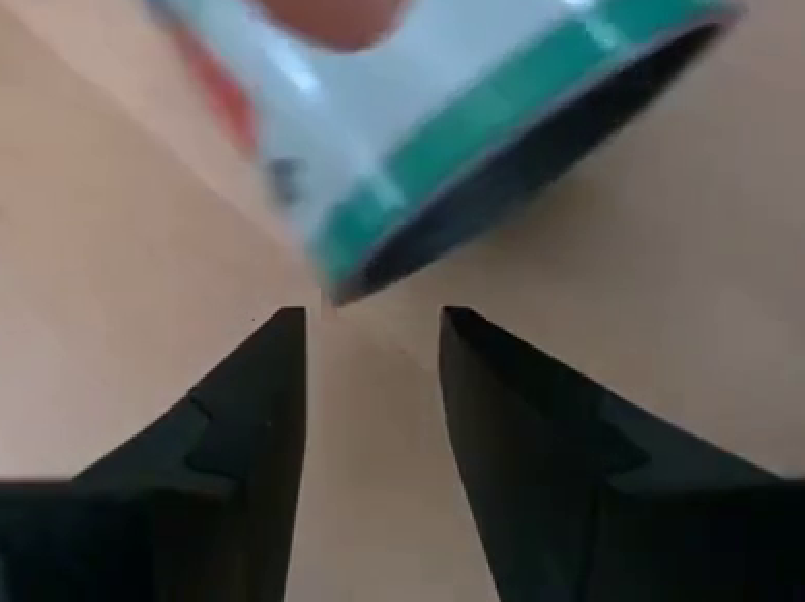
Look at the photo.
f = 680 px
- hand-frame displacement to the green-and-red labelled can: right: 0.1 centimetres / up: 5.3 centimetres / back: 2.4 centimetres
